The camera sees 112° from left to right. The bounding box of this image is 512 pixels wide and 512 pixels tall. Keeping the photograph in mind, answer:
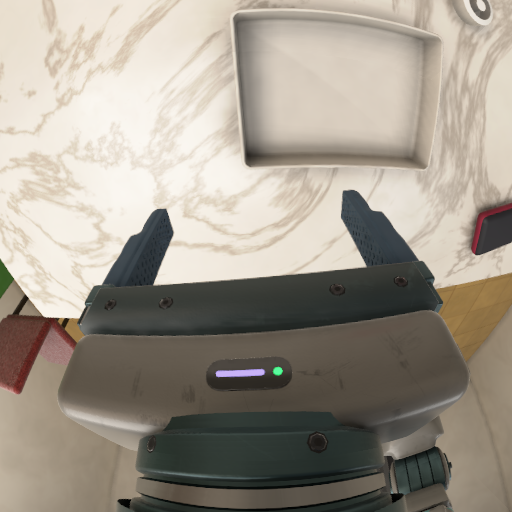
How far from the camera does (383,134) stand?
0.288m

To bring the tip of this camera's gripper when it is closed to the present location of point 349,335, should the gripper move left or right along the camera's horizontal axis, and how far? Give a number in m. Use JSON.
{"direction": "right", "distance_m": 0.023}

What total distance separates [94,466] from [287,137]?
3.370 metres

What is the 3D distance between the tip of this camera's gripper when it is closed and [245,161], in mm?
143

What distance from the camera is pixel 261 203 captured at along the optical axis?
35.9 cm

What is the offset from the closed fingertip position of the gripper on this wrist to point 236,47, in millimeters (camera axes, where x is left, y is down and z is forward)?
(19, -185, 45)

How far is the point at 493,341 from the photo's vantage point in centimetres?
202.5

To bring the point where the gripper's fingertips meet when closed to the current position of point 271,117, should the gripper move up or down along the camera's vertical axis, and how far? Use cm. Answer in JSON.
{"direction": "up", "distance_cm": 13.7}

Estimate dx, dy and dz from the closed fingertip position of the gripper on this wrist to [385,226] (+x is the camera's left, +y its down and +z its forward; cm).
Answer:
(-6.4, 1.4, -4.6)

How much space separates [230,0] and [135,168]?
0.821 ft

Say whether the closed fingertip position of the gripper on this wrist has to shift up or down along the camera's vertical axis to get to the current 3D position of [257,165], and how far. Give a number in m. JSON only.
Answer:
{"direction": "up", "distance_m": 0.074}

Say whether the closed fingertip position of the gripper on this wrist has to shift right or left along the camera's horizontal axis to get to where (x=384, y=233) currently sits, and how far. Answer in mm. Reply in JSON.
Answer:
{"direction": "right", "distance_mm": 61}

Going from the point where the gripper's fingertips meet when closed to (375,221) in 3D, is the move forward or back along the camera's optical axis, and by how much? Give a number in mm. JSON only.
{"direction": "back", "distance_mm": 42}

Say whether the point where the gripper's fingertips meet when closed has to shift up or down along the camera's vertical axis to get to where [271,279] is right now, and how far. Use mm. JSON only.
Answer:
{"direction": "down", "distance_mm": 35}

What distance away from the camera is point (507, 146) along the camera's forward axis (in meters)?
0.271

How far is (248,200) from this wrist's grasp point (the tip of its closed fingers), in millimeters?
201

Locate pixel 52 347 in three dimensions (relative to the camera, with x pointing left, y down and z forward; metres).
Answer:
(1.140, 0.513, 1.086)

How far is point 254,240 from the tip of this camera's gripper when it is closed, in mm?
237

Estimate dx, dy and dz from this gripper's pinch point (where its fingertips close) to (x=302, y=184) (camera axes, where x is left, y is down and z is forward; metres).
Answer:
(-0.064, -0.069, 0.179)

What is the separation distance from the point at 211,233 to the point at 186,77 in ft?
0.740
